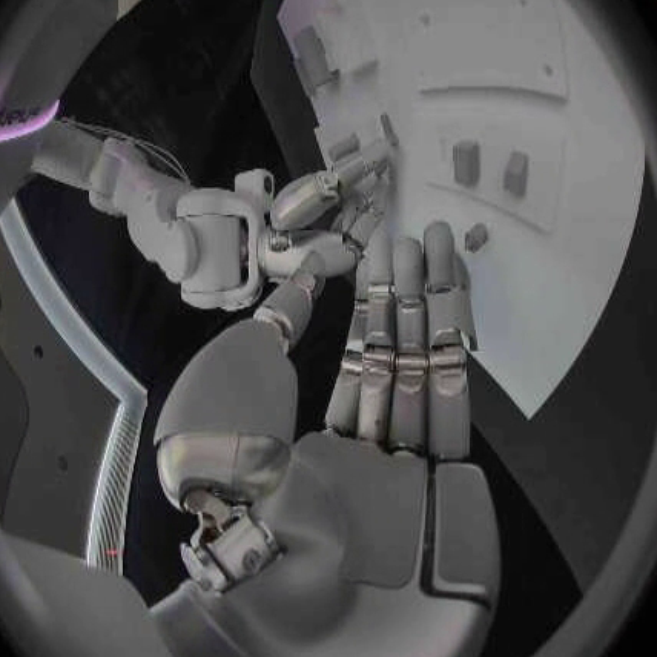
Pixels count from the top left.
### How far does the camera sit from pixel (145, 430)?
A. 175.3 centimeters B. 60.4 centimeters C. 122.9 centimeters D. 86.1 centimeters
C.

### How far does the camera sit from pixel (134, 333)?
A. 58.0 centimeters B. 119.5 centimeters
B.

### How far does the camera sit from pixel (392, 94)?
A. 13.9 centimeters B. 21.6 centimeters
A.

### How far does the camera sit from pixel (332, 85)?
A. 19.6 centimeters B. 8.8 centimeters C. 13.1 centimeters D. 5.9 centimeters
A.

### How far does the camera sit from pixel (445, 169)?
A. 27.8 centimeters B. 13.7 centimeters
B.

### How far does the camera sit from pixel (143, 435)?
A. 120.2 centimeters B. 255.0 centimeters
A.

